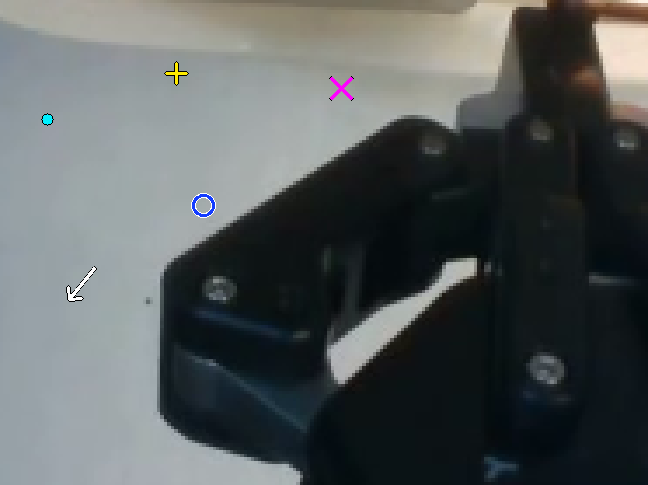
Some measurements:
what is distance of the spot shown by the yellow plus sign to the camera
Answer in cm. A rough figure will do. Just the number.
48
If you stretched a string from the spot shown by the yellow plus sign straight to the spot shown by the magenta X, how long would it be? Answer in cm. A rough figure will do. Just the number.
6
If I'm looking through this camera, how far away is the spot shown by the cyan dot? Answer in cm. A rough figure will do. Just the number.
48
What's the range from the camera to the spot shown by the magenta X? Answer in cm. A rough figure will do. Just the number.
48
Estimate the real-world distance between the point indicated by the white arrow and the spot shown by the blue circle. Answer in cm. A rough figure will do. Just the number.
6
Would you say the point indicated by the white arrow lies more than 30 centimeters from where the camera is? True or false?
true
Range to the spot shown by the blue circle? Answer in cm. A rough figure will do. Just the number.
49
